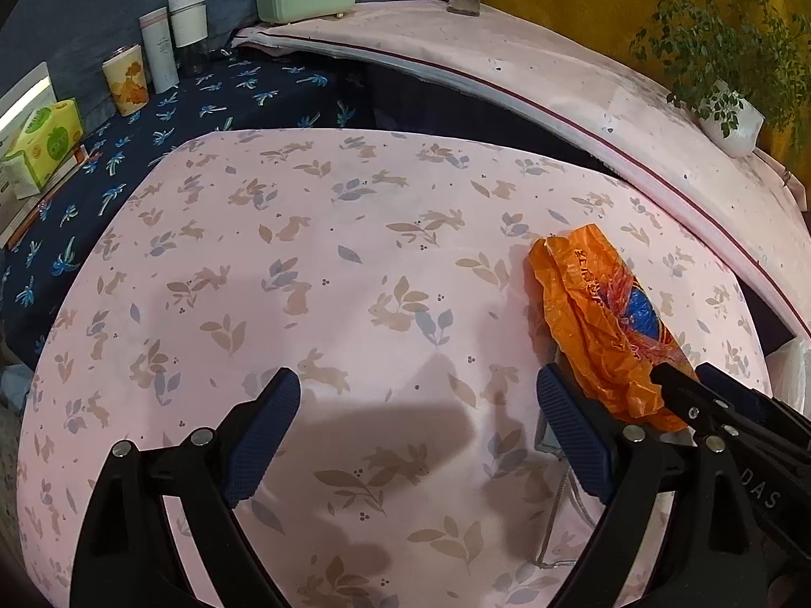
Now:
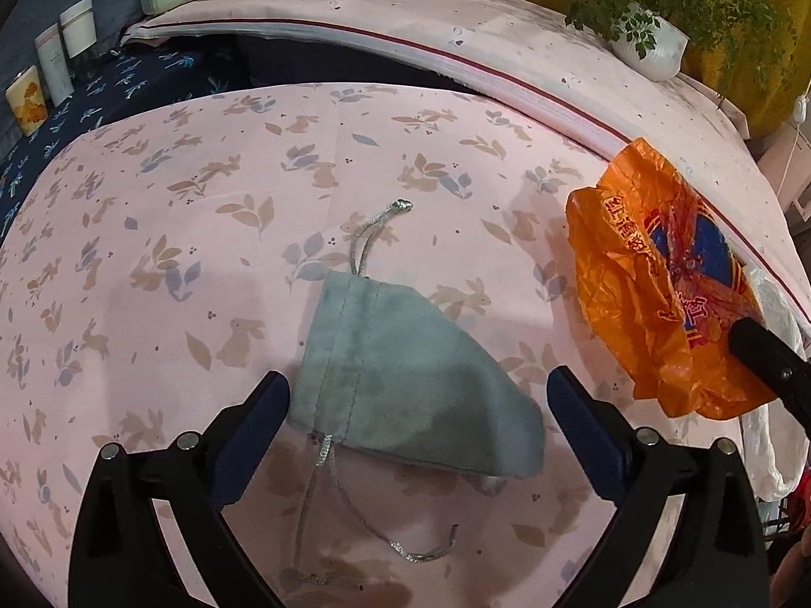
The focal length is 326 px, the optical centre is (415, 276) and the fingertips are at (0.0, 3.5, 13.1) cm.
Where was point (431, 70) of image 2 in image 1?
[585, 150]
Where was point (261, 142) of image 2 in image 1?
[474, 200]
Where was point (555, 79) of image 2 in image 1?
[679, 175]
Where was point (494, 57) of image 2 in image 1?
[636, 148]
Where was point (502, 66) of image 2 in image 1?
[641, 158]
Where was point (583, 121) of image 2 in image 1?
[695, 212]
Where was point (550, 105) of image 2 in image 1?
[674, 197]
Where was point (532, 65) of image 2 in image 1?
[662, 158]
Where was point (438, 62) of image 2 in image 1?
[592, 145]
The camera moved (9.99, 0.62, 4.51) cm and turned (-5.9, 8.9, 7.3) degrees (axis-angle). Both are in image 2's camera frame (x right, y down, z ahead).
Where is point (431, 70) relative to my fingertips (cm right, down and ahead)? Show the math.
Same point in image 1: (585, 150)
Lens distortion: too large to triangulate
Depth by eye ≈ 25.6 cm
Right of the camera ≈ 1.4 cm
Down from the camera ≈ -19.0 cm
Offset = (right, down, depth) − fingertips = (1.4, -19.0, 25.6) − (0.0, 3.5, 13.1) = (1.4, -22.5, 12.5) cm
Between the fingers? no
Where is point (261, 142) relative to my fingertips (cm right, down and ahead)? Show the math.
Same point in image 1: (474, 200)
Lens distortion: too large to triangulate
Depth by eye ≈ 18.5 cm
Right of the camera ≈ -10.2 cm
Down from the camera ≈ -8.9 cm
Offset = (right, down, depth) − fingertips = (-10.2, -8.9, 18.5) − (0.0, 3.5, 13.1) = (-10.2, -12.4, 5.4) cm
Between the fingers? no
